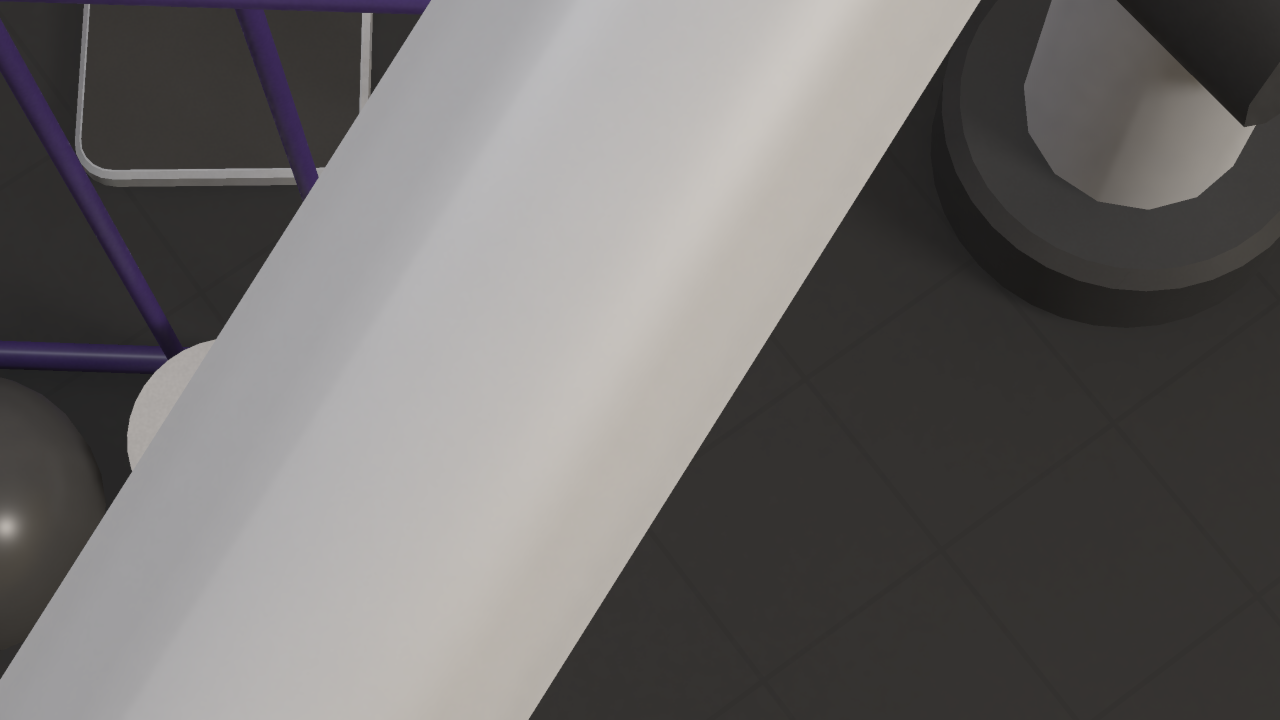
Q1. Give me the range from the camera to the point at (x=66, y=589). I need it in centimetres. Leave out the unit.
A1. 29.2

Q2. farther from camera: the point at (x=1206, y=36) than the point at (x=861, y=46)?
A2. Yep

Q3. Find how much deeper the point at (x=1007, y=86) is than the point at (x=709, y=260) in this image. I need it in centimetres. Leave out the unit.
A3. 34.4

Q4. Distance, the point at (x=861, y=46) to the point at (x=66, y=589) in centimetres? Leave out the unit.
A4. 11.0

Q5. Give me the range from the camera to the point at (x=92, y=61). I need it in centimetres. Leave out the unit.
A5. 65.9

